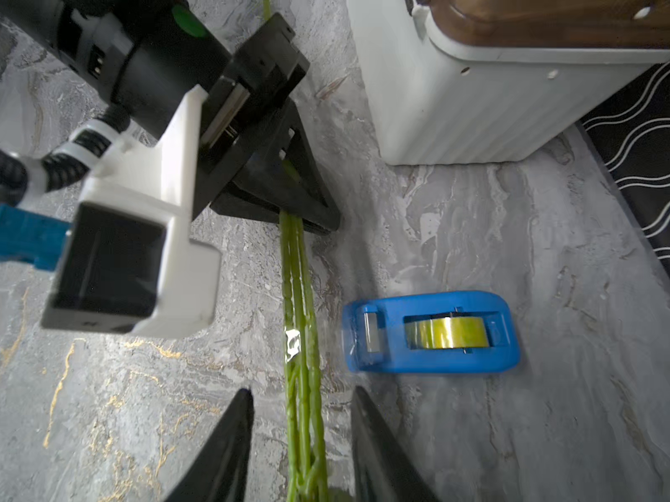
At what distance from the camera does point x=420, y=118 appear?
approximately 23.5cm
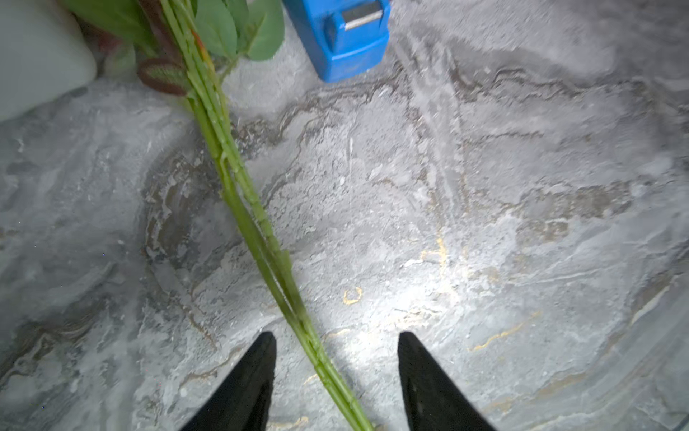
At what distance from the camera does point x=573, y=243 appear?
approximately 20.1cm
